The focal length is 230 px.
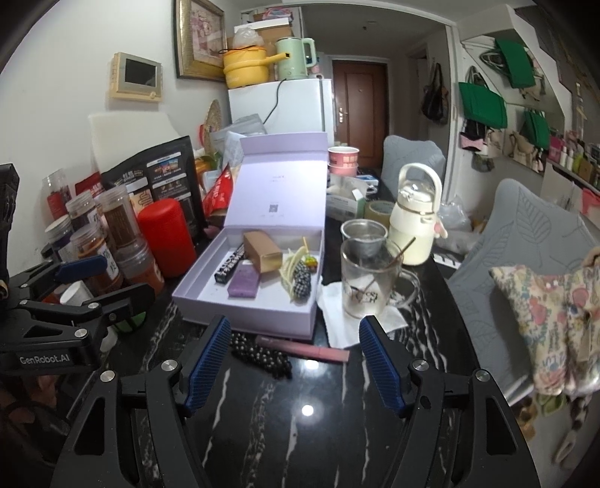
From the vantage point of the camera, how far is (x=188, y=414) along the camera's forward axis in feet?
0.198

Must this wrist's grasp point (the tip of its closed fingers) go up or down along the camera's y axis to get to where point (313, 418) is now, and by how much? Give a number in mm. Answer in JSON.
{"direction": "down", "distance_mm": 151}

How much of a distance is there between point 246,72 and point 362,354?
1151 millimetres

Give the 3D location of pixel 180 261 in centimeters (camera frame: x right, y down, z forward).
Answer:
(-23.8, 1.2, 43.8)

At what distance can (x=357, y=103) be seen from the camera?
10.070ft

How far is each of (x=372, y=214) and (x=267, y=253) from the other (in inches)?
11.17

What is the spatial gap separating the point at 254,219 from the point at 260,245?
85 mm

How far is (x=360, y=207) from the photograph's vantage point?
54.7 cm

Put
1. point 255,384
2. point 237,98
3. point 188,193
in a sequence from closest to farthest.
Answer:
point 255,384 < point 188,193 < point 237,98

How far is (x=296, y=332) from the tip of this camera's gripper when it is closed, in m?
0.192

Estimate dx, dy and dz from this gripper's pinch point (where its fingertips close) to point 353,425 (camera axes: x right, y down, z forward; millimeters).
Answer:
(66, 156, 76)

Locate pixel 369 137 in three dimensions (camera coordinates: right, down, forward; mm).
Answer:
(1261, -1991, 3374)

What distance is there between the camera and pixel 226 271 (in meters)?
0.421

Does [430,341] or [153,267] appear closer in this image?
[430,341]

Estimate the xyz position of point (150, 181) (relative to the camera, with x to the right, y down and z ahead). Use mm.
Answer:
(-329, -170, 433)

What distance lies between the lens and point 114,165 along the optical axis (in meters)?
0.417

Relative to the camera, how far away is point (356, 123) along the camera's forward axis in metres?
3.276

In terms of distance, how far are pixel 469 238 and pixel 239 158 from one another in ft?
5.698

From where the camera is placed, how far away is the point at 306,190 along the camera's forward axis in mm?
488

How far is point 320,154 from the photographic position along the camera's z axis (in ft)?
1.716

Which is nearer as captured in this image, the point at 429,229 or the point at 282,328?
the point at 282,328

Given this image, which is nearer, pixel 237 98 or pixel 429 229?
pixel 429 229

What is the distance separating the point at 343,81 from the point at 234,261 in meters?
3.837

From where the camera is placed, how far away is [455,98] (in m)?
1.157

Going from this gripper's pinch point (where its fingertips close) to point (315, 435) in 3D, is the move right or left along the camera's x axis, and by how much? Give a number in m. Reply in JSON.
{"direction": "right", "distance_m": 0.022}

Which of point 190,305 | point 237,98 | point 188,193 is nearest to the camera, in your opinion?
point 190,305

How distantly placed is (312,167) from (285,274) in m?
0.267
